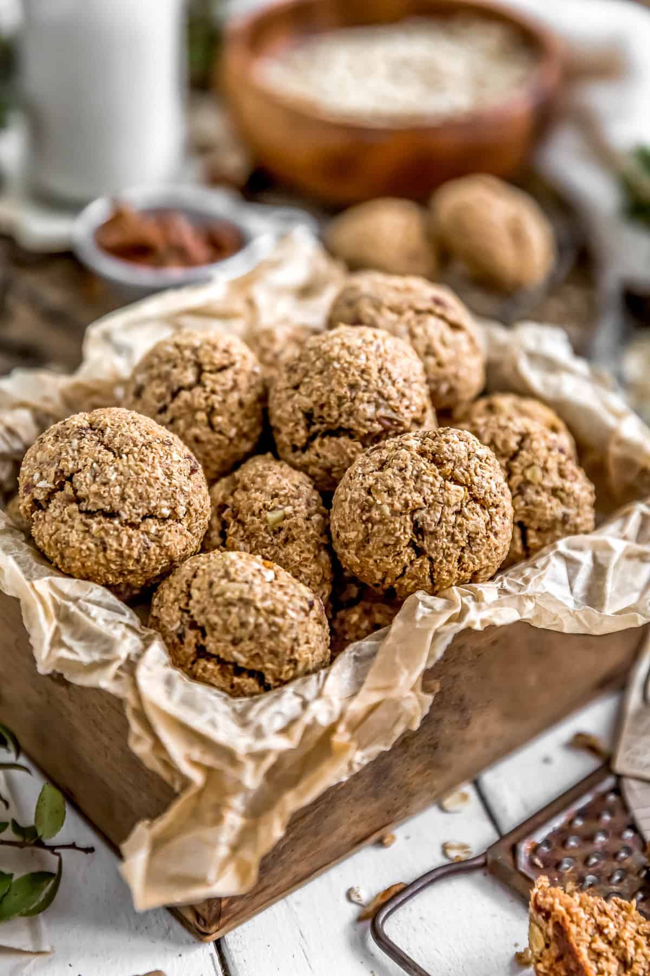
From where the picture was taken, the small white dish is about 698 millimeters away.
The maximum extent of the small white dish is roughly 96 millimeters.
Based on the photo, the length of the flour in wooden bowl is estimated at 123 millimeters.
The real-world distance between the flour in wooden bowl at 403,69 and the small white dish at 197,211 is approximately 137 millimeters.
